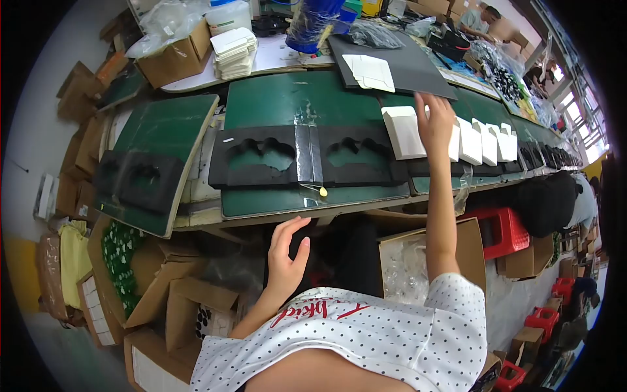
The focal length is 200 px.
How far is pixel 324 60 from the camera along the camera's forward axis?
49.3 cm

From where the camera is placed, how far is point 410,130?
0.35 meters

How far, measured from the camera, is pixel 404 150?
1.152 feet

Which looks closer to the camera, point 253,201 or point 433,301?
point 433,301

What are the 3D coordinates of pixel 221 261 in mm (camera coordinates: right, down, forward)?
(-503, 328, 1040)

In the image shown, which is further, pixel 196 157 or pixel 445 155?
pixel 196 157

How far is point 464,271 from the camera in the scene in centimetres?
68.9

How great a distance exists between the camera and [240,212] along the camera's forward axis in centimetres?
36.9

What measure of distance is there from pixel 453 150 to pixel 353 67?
0.34m

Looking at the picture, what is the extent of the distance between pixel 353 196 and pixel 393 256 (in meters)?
0.76

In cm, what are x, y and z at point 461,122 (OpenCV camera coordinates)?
(39.0, -20.8, 36.6)

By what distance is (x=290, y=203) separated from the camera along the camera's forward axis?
0.37 metres

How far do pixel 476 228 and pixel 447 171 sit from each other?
0.69 metres

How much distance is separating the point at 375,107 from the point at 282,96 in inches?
9.38

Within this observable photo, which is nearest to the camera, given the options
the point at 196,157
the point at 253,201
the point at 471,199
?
the point at 253,201

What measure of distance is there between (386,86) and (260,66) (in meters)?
0.37

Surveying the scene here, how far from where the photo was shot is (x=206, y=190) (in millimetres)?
481

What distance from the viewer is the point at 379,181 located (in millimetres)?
363

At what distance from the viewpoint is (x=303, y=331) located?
0.22 meters

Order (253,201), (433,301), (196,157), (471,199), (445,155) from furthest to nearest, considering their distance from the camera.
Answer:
(471,199) > (196,157) > (253,201) > (445,155) > (433,301)

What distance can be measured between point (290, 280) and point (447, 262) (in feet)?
0.92

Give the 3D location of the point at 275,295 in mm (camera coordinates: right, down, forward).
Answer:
(-50, 139, 280)
